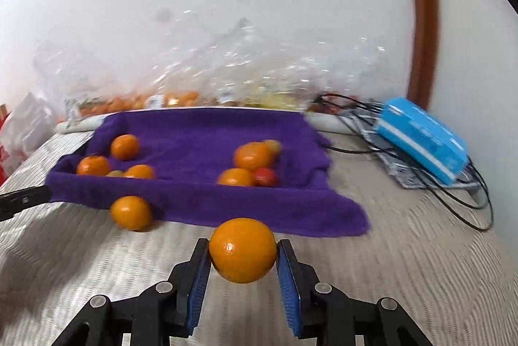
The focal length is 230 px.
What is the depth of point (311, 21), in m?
0.39
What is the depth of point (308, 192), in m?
0.18
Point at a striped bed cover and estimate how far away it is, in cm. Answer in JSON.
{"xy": [403, 268], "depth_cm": 15.4}
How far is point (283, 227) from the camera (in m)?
0.19
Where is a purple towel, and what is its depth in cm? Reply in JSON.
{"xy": [203, 137], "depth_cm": 33.6}
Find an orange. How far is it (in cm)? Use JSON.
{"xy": [242, 250], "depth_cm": 10.3}
